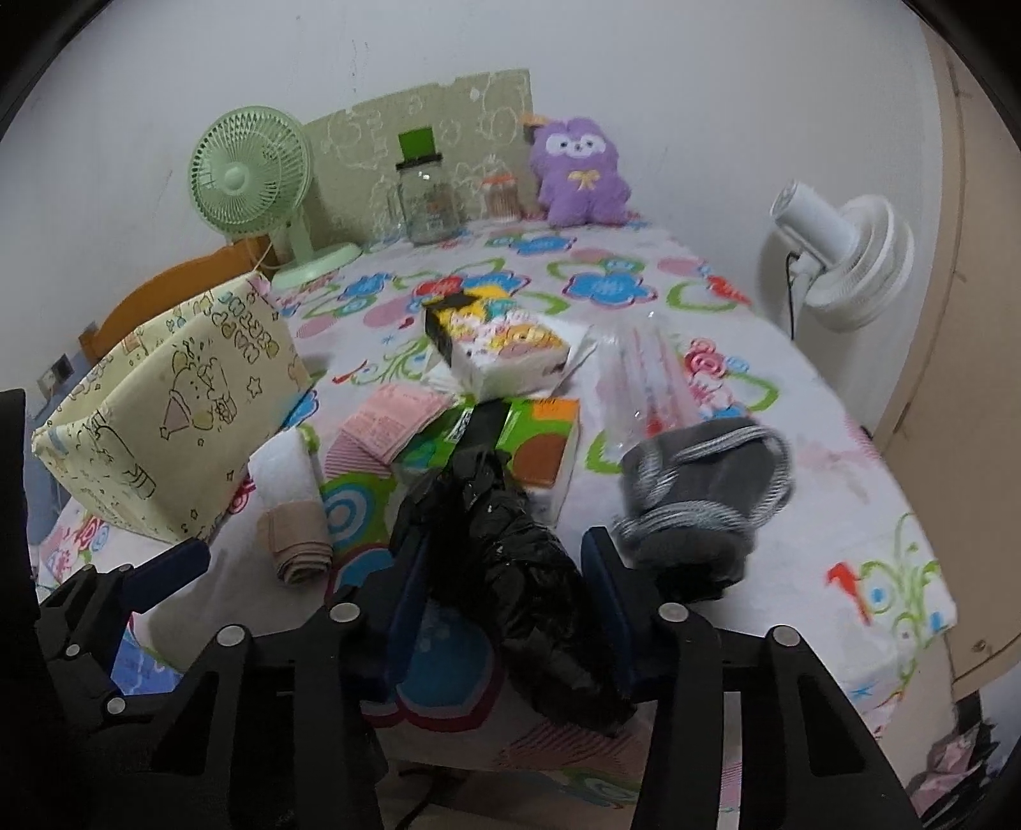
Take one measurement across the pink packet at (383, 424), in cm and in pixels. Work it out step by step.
Real size ≈ 3.9 cm
Opposite edges: (361, 446), (423, 387)
Size in the image = √((423 − 361)² + (446 − 387)²) = 86 px
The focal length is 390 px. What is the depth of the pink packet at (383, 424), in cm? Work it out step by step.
Depth = focal length × real size / size in the image = 390 × 3.9 / 86 = 17.7 cm
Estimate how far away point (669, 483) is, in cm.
11.4
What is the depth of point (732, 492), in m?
0.101
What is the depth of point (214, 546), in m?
0.165
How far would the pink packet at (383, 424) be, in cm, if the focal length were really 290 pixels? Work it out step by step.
Depth = focal length × real size / size in the image = 290 × 3.9 / 86 = 13.2 cm
